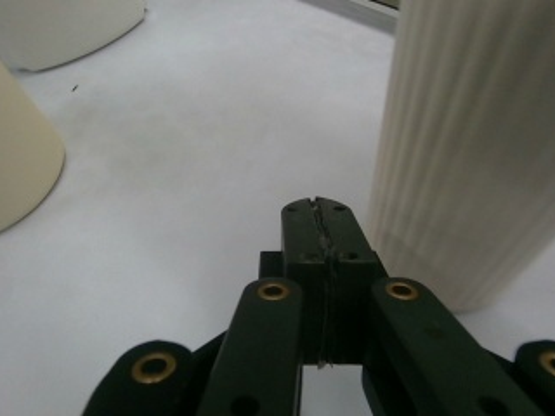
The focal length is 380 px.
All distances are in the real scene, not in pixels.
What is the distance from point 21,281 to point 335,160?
0.146 meters

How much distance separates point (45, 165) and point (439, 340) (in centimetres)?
18.7

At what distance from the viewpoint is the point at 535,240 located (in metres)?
0.098

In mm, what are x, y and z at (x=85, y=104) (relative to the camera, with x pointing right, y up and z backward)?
(-113, 61, -222)

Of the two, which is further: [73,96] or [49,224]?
[73,96]

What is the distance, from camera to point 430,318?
0.204ft

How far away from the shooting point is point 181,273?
152 millimetres

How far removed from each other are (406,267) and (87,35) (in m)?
0.245

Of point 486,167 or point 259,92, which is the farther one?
point 259,92

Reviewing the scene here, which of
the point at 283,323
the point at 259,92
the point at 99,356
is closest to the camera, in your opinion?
the point at 283,323

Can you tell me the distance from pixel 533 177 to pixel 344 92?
0.444ft

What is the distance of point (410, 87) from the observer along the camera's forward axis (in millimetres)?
84

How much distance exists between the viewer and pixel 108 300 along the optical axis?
0.486 feet

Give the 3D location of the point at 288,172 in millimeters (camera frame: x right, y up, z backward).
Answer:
(5, 16, -175)

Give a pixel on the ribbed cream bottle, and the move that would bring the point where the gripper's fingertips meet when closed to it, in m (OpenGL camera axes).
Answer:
(512, 130), offset (0.037, 0.022, 0.039)

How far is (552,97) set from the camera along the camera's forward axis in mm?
66

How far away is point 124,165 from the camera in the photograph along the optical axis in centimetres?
18.9

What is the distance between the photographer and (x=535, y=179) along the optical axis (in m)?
0.080
